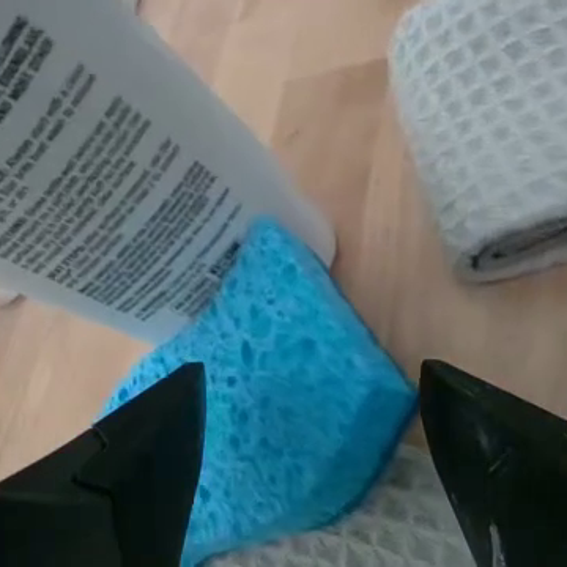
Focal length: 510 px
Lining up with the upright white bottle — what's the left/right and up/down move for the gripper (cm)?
5.4 to the left, 4.3 up

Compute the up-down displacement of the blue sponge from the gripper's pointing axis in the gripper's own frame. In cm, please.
1.2 down

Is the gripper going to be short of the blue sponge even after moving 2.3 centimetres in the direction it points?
No

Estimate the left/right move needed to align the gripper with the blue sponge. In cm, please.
0.7 to the left

